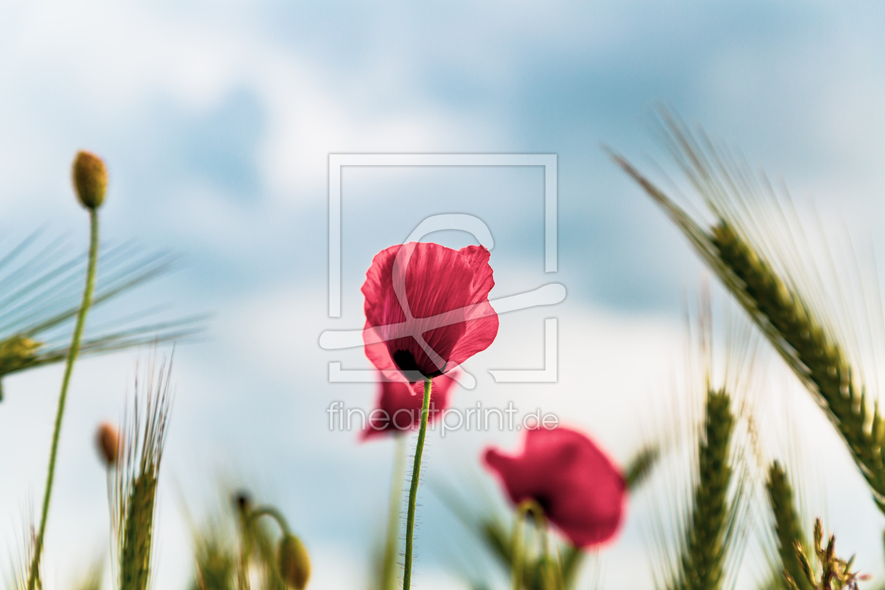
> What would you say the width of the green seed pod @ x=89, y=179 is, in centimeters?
approx. 1 centimetre
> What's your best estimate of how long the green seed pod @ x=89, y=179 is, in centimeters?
approx. 2 centimetres
